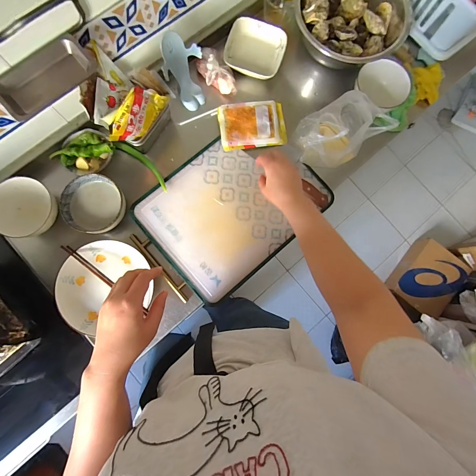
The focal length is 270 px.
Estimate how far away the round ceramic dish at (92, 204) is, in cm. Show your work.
Edges: (59, 204), (126, 204)
Actual size ≈ 14.5 cm
Size in pixels = 126 − 59 = 67 px
Depth = focal length × actual size / size in pixels = 270 × 14.5 / 67 = 58.4 cm
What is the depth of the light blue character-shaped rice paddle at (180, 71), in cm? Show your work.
Edges: (168, 30), (195, 111)
Actual size ≈ 19.3 cm
Size in pixels = √((195 − 168)² + (111 − 30)²) = 85 px
Depth = focal length × actual size / size in pixels = 270 × 19.3 / 85 = 61.3 cm
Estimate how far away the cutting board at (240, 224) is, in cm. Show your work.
Edges: (179, 275), (307, 165)
Actual size ≈ 39.5 cm
Size in pixels = √((307 − 179)² + (275 − 165)²) = 169 px
Depth = focal length × actual size / size in pixels = 270 × 39.5 / 169 = 63.1 cm
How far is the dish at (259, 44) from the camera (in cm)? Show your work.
Edges: (226, 39), (283, 58)
Actual size ≈ 15.0 cm
Size in pixels = √((283 − 226)² + (58 − 39)²) = 60 px
Depth = focal length × actual size / size in pixels = 270 × 15.0 / 60 = 67.5 cm
